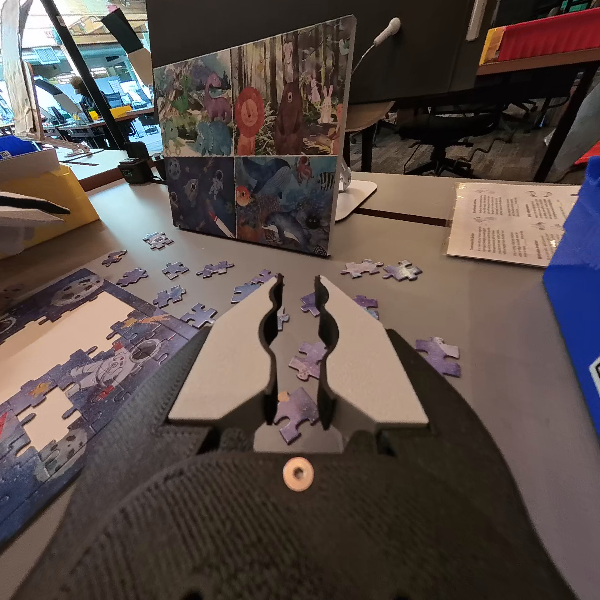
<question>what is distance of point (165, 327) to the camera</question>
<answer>26.5 centimetres</answer>
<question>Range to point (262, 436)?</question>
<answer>17.2 centimetres</answer>
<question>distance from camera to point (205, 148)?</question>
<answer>35.8 centimetres</answer>
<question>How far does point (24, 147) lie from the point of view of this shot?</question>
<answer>153.5 centimetres</answer>
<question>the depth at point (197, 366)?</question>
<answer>7.8 centimetres</answer>
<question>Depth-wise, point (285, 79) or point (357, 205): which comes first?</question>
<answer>point (285, 79)</answer>
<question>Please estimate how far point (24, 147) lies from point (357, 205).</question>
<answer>223.8 centimetres</answer>
